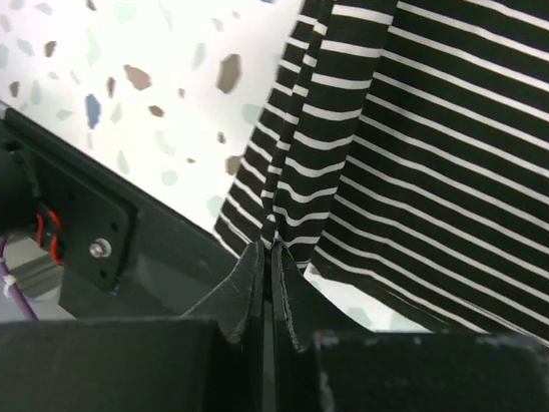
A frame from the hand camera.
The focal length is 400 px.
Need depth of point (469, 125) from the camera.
about 162 mm

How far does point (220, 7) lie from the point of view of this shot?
about 196 mm

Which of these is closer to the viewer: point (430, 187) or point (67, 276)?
point (430, 187)

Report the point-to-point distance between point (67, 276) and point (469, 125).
about 283 mm

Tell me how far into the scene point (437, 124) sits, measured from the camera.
about 166 mm

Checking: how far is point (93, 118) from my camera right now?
about 250 mm

